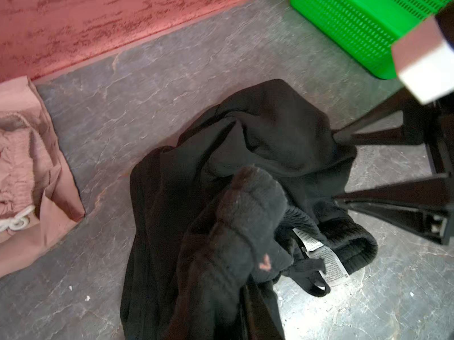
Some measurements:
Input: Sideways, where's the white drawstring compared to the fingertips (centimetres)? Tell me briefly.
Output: 27.2 centimeters to the left, roughly.
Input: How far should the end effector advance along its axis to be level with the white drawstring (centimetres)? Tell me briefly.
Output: 14.0 centimeters along the approach axis.
